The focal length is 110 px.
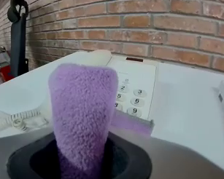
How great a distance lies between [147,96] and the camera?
181mm

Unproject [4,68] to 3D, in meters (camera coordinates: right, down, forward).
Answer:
(-1.459, -0.233, 1.043)

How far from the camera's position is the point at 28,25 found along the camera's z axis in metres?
0.652

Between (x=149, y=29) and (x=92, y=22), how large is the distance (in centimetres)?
26.2

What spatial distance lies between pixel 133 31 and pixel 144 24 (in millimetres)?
50

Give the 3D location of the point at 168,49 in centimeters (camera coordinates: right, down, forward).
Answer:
(22.5, -14.7, 40.9)

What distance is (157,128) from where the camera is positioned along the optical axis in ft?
0.637

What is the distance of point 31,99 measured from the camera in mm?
225

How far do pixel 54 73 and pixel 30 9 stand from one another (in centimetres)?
97.0

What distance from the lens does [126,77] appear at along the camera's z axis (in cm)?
21.5

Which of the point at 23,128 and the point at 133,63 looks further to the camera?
the point at 133,63

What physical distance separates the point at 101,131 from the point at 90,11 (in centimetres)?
54.0

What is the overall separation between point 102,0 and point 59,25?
322 millimetres

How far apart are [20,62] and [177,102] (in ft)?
2.320

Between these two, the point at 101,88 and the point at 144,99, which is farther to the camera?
the point at 144,99

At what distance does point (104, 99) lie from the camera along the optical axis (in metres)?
0.065

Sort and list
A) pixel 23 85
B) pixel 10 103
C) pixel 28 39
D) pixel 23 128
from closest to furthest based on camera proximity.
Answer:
1. pixel 23 128
2. pixel 10 103
3. pixel 23 85
4. pixel 28 39

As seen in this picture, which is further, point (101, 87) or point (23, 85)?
point (23, 85)

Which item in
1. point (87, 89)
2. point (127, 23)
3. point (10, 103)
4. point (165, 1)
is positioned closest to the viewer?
point (87, 89)

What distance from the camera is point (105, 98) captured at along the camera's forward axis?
65mm

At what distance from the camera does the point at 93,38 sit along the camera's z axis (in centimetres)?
50.4

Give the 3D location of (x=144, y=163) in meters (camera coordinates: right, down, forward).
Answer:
(0.020, 0.042, 0.061)

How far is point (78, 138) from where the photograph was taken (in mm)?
62
